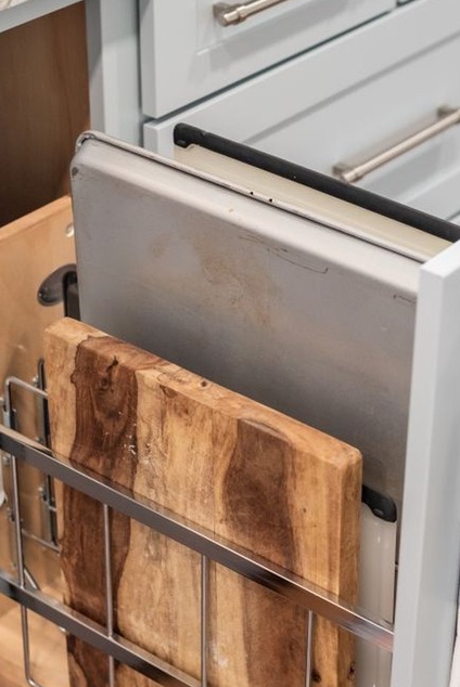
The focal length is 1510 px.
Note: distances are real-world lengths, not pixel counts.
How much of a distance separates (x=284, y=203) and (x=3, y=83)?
414 mm

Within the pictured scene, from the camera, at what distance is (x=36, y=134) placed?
4.48 ft

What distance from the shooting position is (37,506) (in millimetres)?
1361

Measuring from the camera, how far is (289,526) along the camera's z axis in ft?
3.29

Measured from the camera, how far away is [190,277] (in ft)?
3.57

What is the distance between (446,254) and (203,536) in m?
0.30

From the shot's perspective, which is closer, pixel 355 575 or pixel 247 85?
pixel 355 575

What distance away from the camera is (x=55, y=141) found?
1.36 metres

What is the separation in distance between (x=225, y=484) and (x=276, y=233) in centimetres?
17

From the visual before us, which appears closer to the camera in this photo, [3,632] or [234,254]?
[234,254]

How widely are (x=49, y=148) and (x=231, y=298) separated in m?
0.37

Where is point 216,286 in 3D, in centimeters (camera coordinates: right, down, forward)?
(-1, -4, 107)

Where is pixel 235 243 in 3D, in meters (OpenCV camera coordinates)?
(0.00, -0.07, 1.04)

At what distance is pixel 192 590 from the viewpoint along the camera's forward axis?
1117 millimetres

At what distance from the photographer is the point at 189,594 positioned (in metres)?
1.12

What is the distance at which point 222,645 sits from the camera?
1117 millimetres

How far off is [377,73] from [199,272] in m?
0.55

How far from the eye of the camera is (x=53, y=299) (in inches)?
50.7

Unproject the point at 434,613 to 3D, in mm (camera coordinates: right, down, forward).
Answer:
(130, 172, 953)

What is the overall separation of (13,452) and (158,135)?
314mm
